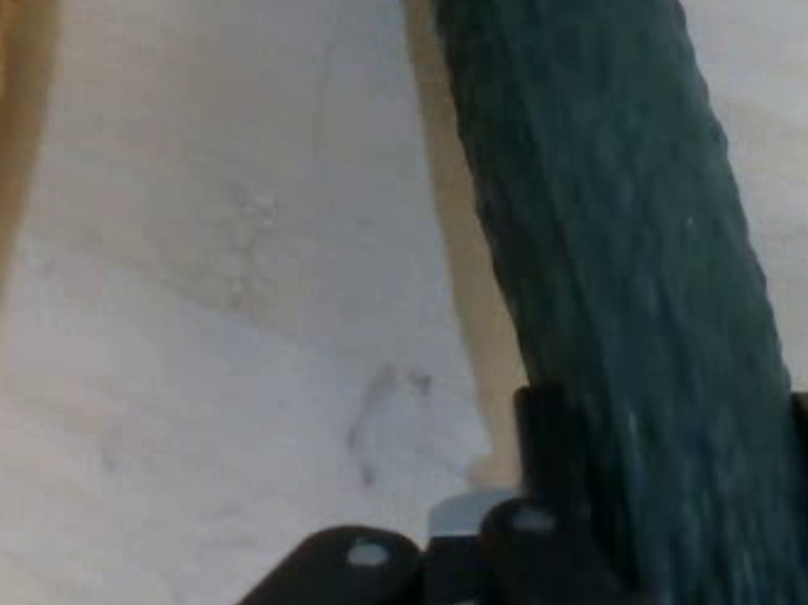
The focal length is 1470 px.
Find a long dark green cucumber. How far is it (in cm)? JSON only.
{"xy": [628, 274], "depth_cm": 17.2}
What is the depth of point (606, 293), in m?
0.17
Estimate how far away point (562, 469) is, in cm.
15.2
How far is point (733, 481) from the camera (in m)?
0.16
